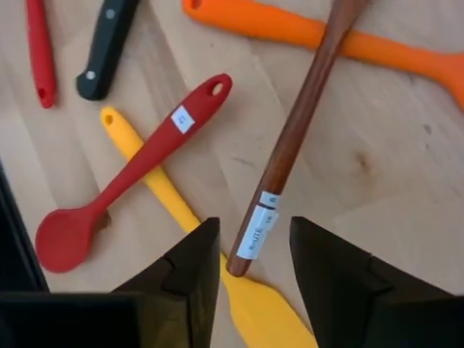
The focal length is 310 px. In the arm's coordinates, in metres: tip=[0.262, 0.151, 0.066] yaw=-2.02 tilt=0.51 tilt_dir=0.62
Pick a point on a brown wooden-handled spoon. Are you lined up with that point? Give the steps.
Brown wooden-handled spoon: pixel (262, 216)
Spot straight below the gripper: (299, 192)
Gap right in the picture ≈ -0.014 m
Gap up in the picture ≈ -0.009 m
Picture right, in the arm's axes = (cos(yaw), sin(yaw)) = (cos(-2.02), sin(-2.02)) = (-0.434, -0.901)
Picture up, in the arm's axes = (-sin(yaw), cos(yaw)) = (0.901, -0.434)
Move = gap right × picture right + gap up × picture up = -0.014 × (-0.434, -0.901) + (-0.009) × (0.901, -0.434) = (-0.002, 0.017) m
Goal = tip + move = (0.262, 0.151) + (-0.002, 0.017) = (0.260, 0.168) m
Distance to move = √((-0.002)² + 0.017²) = 0.017 m
Lined up (within 0.02 m)? 0.017 < 0.02, so yes
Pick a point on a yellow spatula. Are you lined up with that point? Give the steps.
Yellow spatula: pixel (271, 327)
Spot straight below the gripper: (299, 192)
Gap right in the picture ≈ -0.013 m
Gap up in the picture ≈ -0.083 m
Picture right, in the arm's axes = (cos(yaw), sin(yaw)) = (cos(-2.02), sin(-2.02)) = (-0.434, -0.901)
Picture up, in the arm's axes = (-sin(yaw), cos(yaw)) = (0.901, -0.434)
Move = gap right × picture right + gap up × picture up = -0.013 × (-0.434, -0.901) + (-0.083) × (0.901, -0.434) = (-0.069, 0.048) m
Goal = tip + move = (0.262, 0.151) + (-0.069, 0.048) = (0.193, 0.199) m
Distance to move = √((-0.069)² + 0.048²) = 0.084 m
Lined up (within 0.02 m)? 0.084 ≥ 0.02, so no
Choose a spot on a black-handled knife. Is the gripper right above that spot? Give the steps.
Black-handled knife: pixel (92, 81)
Spot straight below the gripper: (299, 192)
Gap right in the picture ≈ -0.133 m
Gap up in the picture ≈ 0.067 m
Picture right, in the arm's axes = (cos(yaw), sin(yaw)) = (cos(-2.02), sin(-2.02)) = (-0.434, -0.901)
Picture up, in the arm's axes = (-sin(yaw), cos(yaw)) = (0.901, -0.434)
Move = gap right × picture right + gap up × picture up = -0.133 × (-0.434, -0.901) + 0.067 × (0.901, -0.434) = (0.118, 0.091) m
Goal = tip + move = (0.262, 0.151) + (0.118, 0.091) = (0.380, 0.242) m
Distance to move = √(0.118² + 0.091²) = 0.149 m
Lined up (within 0.02 m)? 0.149 ≥ 0.02, so no
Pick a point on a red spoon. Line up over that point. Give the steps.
Red spoon: pixel (66, 227)
Spot straight below the gripper: (299, 192)
Gap right in the picture ≈ -0.164 m
Gap up in the picture ≈ -0.036 m
Picture right, in the arm's axes = (cos(yaw), sin(yaw)) = (cos(-2.02), sin(-2.02)) = (-0.434, -0.901)
Picture up, in the arm's axes = (-sin(yaw), cos(yaw)) = (0.901, -0.434)
Move = gap right × picture right + gap up × picture up = -0.164 × (-0.434, -0.901) + (-0.036) × (0.901, -0.434) = (0.039, 0.163) m
Goal = tip + move = (0.262, 0.151) + (0.039, 0.163) = (0.301, 0.314) m
Distance to move = √(0.039² + 0.163²) = 0.168 m
Already lined up (within 0.02 m)? 0.168 ≥ 0.02, so no
